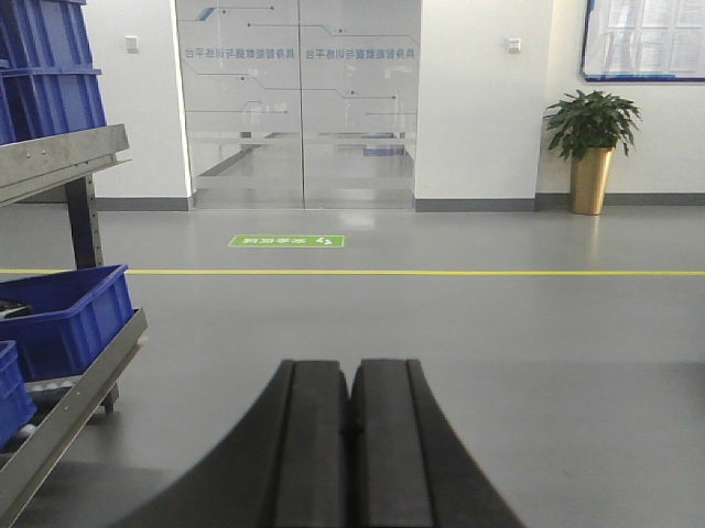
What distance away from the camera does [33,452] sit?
100.6cm

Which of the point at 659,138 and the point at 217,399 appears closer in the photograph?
the point at 217,399

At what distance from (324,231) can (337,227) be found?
134 mm

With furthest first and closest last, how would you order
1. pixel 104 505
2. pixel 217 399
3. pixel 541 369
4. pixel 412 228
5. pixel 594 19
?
pixel 594 19 → pixel 412 228 → pixel 541 369 → pixel 217 399 → pixel 104 505

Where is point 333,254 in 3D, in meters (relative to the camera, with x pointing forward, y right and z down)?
(3.229, -0.061, 0.090)

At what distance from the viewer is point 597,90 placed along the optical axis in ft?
13.959

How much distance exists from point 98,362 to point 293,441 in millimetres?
1351

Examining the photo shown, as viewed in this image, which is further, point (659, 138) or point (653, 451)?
point (659, 138)

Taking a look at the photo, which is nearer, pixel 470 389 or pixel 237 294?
pixel 470 389

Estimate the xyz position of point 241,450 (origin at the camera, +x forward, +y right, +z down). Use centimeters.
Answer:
(9.0, -1.7, 3.5)

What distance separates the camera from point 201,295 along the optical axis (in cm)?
261.9

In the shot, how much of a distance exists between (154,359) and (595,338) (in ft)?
5.677

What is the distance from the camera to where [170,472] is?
1.429 metres

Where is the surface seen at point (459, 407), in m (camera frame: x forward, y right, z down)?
(1.714, 0.370, 0.535)

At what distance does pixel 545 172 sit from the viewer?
4318mm

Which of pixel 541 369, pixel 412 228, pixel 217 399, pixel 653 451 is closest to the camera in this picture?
pixel 653 451

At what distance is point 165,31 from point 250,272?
2161 millimetres

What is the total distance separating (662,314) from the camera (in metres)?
2.402

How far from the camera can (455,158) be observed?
417.7 cm

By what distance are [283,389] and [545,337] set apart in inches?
89.13

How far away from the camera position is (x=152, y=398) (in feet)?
5.783

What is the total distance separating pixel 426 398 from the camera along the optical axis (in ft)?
0.375

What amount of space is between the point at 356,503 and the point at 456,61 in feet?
13.872
